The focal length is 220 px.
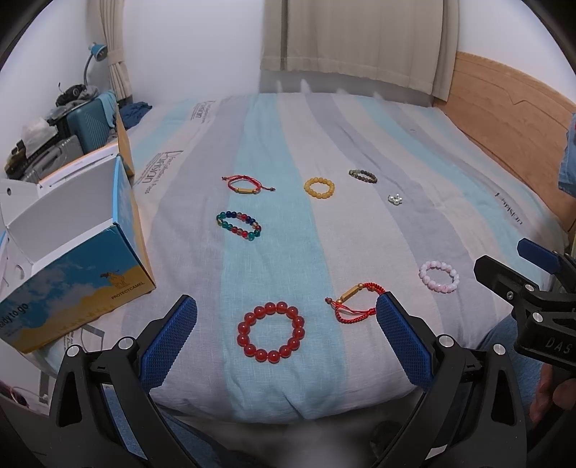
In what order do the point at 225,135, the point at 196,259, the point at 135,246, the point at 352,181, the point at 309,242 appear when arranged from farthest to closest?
1. the point at 225,135
2. the point at 352,181
3. the point at 309,242
4. the point at 196,259
5. the point at 135,246

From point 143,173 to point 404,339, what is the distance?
2.107 feet

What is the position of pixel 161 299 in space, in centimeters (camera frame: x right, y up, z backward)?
(-16.2, -8.2, -24.7)

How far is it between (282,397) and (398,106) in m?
1.452

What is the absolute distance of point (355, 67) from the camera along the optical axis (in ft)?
3.018

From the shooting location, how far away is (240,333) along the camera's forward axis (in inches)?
8.98

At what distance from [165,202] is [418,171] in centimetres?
63.8

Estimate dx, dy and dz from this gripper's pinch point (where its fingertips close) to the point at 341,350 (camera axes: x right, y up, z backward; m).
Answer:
(0.061, -0.092, -0.087)

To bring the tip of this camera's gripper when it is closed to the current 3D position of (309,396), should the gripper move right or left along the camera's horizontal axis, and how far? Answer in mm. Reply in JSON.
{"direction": "right", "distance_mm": 26}

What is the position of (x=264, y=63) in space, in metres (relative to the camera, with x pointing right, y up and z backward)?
(-0.113, 0.895, -0.889)

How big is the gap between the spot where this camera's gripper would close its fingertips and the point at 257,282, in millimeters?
151

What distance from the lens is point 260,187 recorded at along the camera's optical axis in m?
0.414

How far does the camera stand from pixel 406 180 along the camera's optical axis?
18.65 inches

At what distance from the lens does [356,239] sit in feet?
1.087

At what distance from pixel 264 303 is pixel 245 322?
0.034 metres

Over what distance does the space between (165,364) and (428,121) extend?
142.6 cm

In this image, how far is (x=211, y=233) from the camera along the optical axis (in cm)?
32.8

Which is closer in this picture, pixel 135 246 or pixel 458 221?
pixel 135 246

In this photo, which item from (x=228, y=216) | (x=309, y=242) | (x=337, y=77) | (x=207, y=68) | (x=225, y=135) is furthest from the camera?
(x=337, y=77)

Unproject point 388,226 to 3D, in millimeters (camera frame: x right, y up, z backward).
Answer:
(177, 17, -354)

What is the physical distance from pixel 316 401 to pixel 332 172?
44.0cm

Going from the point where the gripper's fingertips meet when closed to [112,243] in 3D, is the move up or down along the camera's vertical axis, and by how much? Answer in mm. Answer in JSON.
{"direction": "up", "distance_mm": 27}

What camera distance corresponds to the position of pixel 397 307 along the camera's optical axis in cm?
8.8

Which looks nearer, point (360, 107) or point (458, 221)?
point (458, 221)

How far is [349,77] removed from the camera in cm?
105.6

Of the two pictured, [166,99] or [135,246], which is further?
[166,99]

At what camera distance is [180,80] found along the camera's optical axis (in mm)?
939
